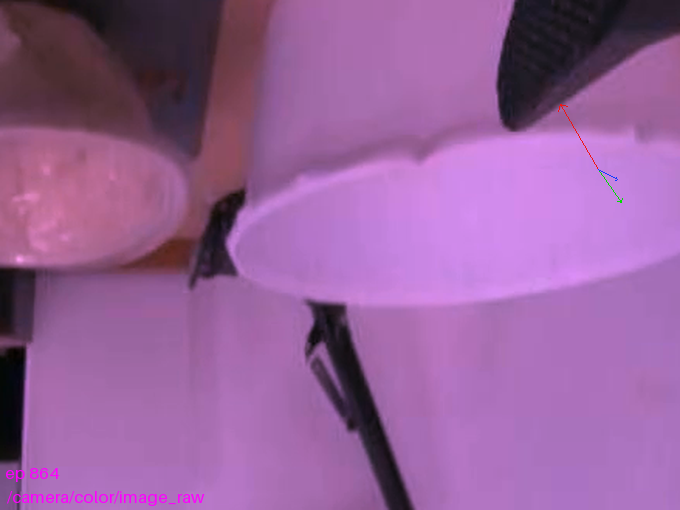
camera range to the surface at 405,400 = 31.2 in.
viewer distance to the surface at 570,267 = 17.4 in.
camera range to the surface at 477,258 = 18.3 in.
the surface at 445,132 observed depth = 10.6 in.
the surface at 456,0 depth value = 11.3 in.
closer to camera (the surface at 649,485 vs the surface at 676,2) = The surface at 676,2.
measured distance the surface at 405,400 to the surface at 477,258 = 13.6 in.
